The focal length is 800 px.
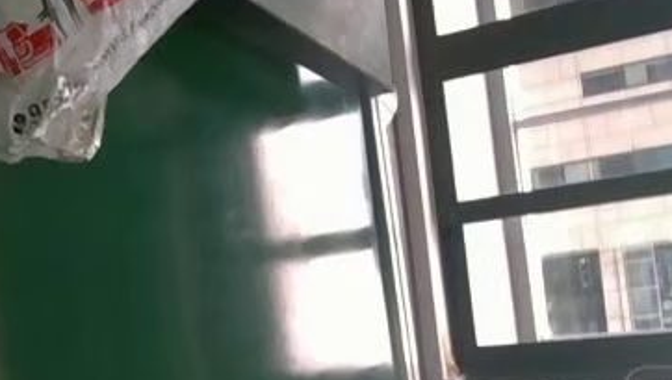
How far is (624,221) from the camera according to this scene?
2932 mm

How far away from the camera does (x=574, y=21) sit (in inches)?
117.25

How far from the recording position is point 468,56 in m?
3.191

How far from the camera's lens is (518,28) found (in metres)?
3.088
